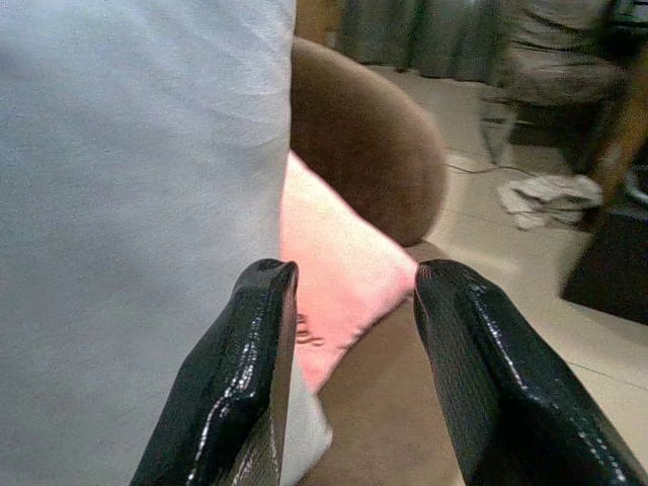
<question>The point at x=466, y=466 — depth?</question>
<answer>About 73 millimeters.</answer>
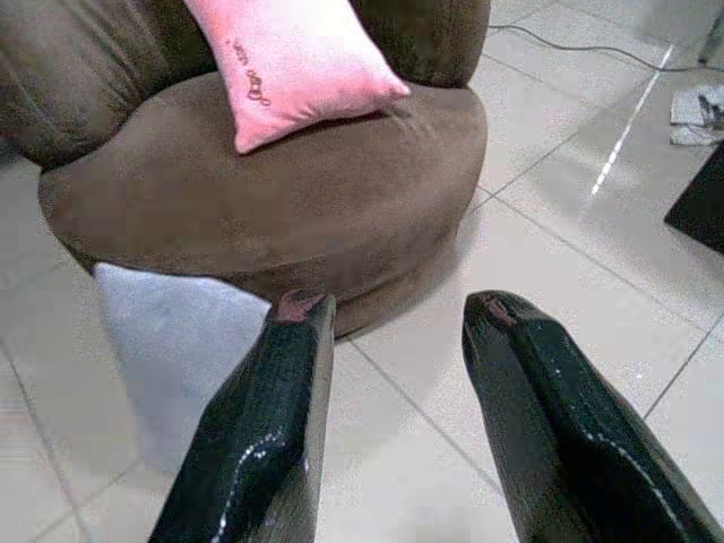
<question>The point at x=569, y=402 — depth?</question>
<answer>About 61 millimeters.</answer>
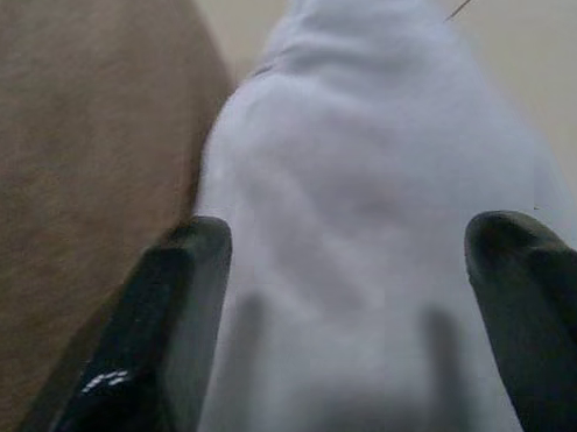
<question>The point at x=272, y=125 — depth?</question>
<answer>About 185 millimeters.</answer>
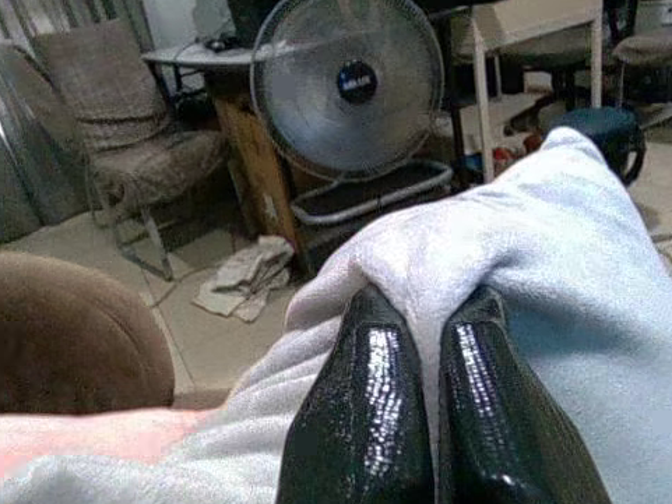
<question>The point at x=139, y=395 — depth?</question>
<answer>About 750 millimeters.</answer>
